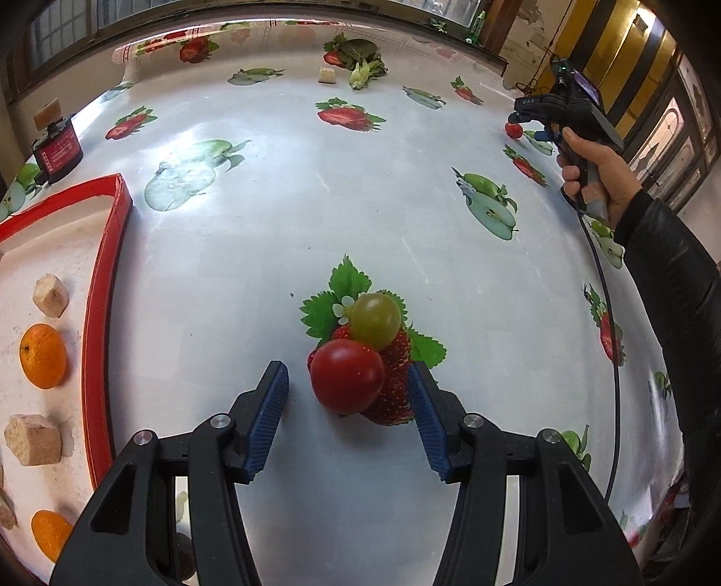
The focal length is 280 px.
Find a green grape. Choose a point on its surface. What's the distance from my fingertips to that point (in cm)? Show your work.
Where the fingertips would meet: pixel (346, 368), depth ~ 13.1 cm
Green grape: pixel (375, 320), depth ~ 12.6 cm
Forward = object depth - fingertip depth = 12.6 - 13.1 = -0.5 cm
Right of the fingertips ~ 1.3 cm
Down from the fingertips ~ -2.4 cm
Straight-line distance = sqrt(forward**2 + right**2 + down**2) = sqrt((-0.5)**2 + 1.3**2 + (-2.4)**2) = 2.8 cm
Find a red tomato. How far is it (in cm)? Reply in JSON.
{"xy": [346, 377], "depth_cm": 10.7}
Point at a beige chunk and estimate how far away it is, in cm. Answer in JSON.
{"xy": [327, 75], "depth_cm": 29.8}
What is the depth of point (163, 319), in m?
0.125
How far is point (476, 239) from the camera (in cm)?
19.8
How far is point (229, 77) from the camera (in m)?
0.292
